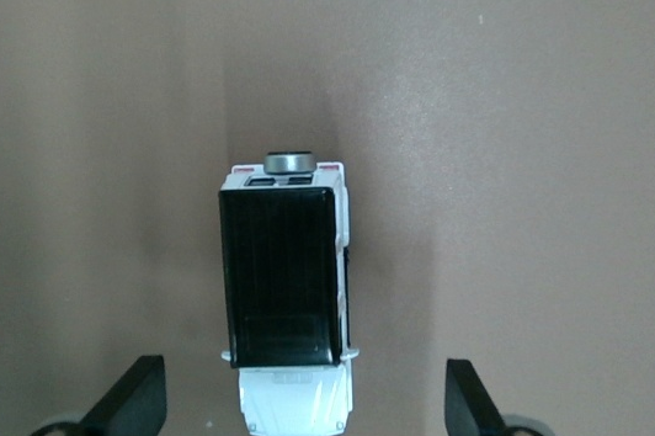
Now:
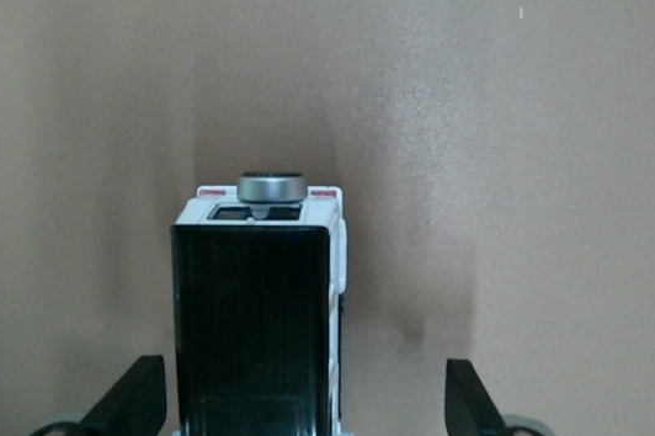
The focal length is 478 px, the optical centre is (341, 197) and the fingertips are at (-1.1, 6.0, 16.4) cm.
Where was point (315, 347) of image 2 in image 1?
[325, 277]
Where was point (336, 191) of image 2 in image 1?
[339, 165]
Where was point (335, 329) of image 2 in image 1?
[342, 270]
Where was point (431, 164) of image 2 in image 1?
[414, 142]
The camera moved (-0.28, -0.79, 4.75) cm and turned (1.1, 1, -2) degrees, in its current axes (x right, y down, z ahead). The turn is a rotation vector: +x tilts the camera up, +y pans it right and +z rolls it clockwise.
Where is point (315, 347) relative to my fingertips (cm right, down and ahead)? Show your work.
Same point in image 1: (325, 277)
Lens distortion: small
With the camera's turn undone = (325, 277) rotated by (-1.1, -1, 2) degrees = (314, 286)
Disparity in y = 286 - 347 = -61 px
Pixels from centre = 286 - 197 = 89 px
Depth = (focal length × move down - pixels from centre × move ahead) / disparity = (478 × (-0.79) - 89 × 4.75) / (-61) = (-377.62 - 422.75) / (-61) = -800.37 / (-61) = 13.1 cm
Right of the camera = (x - centre x) × depth / focal length = (315 - 341) × 13.1 / 478 = -0.7 cm
Down from the camera = (y - centre y) × depth / focal length = (347 - 197) × 13.1 / 478 = 4.1 cm
From the fingertips = (right, down, depth) - fingertips = (-0.7, 4.1, 13.1) - (-1.1, 6.0, 16.4) = (0.4, -1.9, -3.3) cm
Between the fingers? no
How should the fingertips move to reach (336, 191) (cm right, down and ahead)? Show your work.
Same point in image 1: (339, 165)
Lens distortion: small
With the camera's turn undone = (339, 165) rotated by (-1.1, -1, 2) degrees = (332, 174)
Disparity in y = 174 - 191 = -17 px
Pixels from centre = 174 - 197 = -23 px
Depth = (focal length × move down - pixels from centre × move ahead) / disparity = (478 × (-0.79) - (-23) × 4.75) / (-17) = (-377.62 - (-109.25)) / (-17) = -268.37 / (-17) = 15.8 cm
Right of the camera = (x - centre x) × depth / focal length = (336 - 341) × 15.8 / 478 = -0.2 cm
Down from the camera = (y - centre y) × depth / focal length = (191 - 197) × 15.8 / 478 = -0.2 cm
From the fingertips = (right, down, depth) - fingertips = (-0.2, -0.2, 15.8) - (-1.1, 6.0, 16.4) = (0.9, -6.2, -0.6) cm
Between the fingers? no
